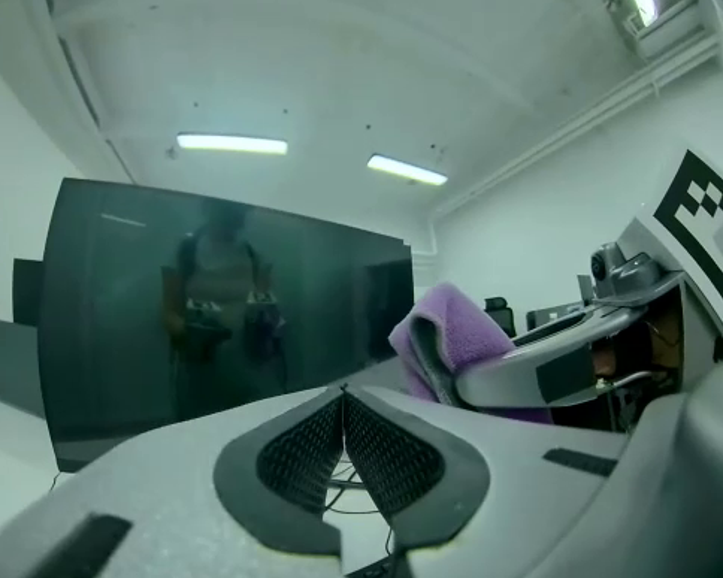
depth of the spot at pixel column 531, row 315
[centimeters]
Around 98.0 cm
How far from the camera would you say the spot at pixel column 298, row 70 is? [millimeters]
Around 1663 mm
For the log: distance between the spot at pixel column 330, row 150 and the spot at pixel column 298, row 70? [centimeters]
Around 123.2 cm
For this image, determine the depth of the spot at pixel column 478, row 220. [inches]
Around 134.0 in
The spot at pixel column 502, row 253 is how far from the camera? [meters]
Around 3.106 m
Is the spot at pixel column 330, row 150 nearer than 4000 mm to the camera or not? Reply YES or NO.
YES
